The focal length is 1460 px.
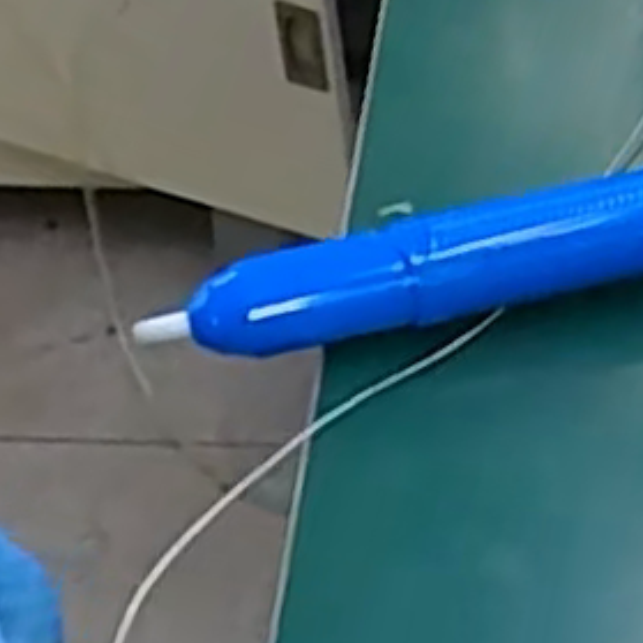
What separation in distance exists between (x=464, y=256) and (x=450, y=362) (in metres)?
0.026

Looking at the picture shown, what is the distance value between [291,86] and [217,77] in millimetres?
55

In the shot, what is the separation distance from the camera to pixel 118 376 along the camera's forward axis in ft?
4.456

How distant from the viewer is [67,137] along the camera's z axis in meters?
1.251

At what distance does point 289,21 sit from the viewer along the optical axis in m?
1.037

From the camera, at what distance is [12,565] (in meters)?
0.292

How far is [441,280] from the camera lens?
355 mm

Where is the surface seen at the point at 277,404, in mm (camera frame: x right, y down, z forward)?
(-38, 73, 1305)

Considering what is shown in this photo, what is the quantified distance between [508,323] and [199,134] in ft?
2.651

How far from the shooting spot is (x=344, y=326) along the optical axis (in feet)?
1.176

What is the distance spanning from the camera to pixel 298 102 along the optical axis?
3.539ft

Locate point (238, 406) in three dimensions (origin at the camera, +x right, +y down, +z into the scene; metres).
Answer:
(-0.072, 0.075, 1.311)

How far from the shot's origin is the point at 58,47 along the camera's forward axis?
109.6 cm

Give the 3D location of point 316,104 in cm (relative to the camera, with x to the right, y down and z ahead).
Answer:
(-0.3, -15.9, 107.2)

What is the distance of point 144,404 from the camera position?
133.5 centimetres

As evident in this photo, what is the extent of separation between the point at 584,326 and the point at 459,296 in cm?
3.3

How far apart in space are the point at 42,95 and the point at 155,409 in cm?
30.3
